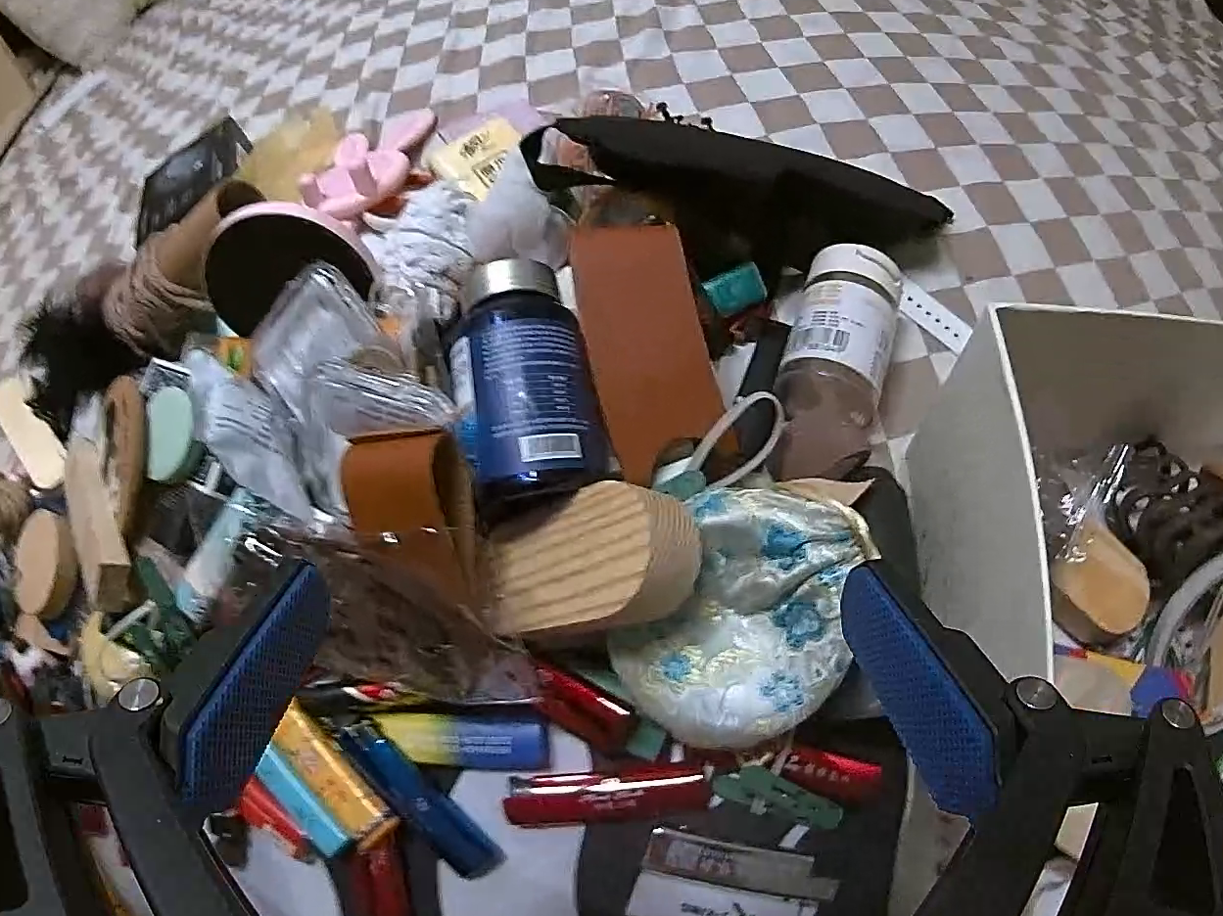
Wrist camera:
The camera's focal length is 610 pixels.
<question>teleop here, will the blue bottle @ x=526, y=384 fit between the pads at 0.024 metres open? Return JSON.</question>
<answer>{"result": false}</answer>
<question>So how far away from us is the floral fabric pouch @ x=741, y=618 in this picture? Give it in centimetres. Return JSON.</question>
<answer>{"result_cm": 19.1}</answer>
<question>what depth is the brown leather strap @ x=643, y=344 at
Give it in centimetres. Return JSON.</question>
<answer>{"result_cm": 22.6}</answer>
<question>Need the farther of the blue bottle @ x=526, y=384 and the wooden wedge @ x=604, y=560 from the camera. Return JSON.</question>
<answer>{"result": "blue bottle"}</answer>
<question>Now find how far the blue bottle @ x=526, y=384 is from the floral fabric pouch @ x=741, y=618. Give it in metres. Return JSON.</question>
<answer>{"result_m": 0.109}</answer>
